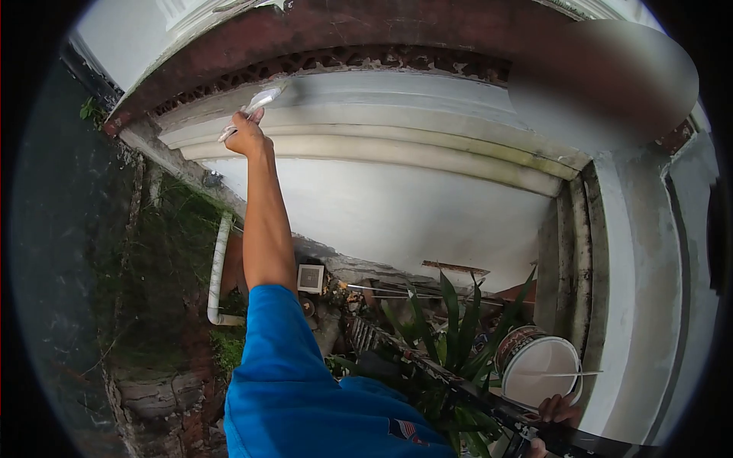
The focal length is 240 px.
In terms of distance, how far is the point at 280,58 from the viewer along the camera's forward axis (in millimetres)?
418

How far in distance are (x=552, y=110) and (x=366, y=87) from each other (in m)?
0.443

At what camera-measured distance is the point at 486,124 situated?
43.4 cm

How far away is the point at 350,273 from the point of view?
108.15 inches

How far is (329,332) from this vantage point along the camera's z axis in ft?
9.224

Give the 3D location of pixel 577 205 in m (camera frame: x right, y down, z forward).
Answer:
(0.554, -0.083, 0.423)

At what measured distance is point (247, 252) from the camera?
1.083ft

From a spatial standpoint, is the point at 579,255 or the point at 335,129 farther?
the point at 335,129

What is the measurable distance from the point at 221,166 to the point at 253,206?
1.033m

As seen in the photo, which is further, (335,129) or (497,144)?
(335,129)

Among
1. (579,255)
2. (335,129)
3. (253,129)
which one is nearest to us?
(253,129)

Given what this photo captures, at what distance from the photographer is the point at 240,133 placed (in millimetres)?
348

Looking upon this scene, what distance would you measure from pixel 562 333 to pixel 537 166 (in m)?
0.445

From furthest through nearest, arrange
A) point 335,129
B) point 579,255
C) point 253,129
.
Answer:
point 335,129 → point 579,255 → point 253,129

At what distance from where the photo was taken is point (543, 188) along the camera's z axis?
1.862 ft

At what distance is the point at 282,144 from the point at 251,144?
43.4cm

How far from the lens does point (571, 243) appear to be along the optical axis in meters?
0.473

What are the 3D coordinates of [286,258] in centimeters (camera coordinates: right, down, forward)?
(-12.8, 3.4, 35.5)

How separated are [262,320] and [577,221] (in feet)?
2.306

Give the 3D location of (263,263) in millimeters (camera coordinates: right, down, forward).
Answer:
(-156, 40, 328)

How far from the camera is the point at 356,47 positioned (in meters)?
0.371

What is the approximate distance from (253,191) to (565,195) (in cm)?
79.9
